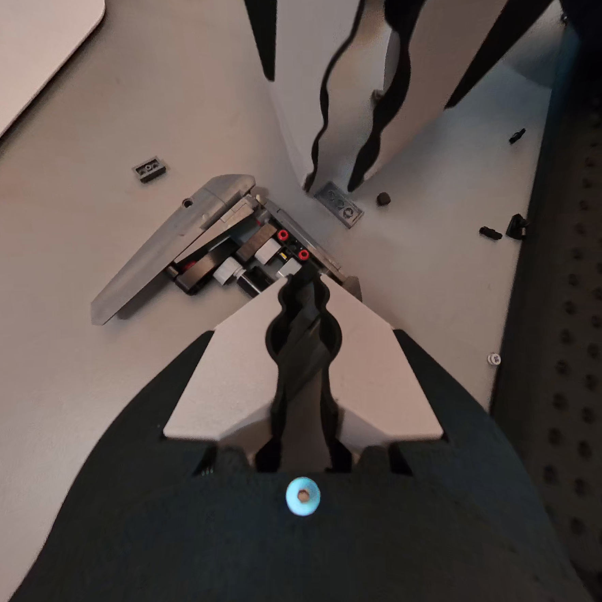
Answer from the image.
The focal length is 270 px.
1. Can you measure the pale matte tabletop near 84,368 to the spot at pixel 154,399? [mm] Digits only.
97
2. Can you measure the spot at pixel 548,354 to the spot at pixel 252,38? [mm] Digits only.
294
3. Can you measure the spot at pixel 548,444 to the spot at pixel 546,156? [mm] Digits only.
225
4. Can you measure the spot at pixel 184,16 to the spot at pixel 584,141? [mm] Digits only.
316
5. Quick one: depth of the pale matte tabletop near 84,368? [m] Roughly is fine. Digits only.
0.14
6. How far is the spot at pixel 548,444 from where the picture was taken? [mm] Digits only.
161
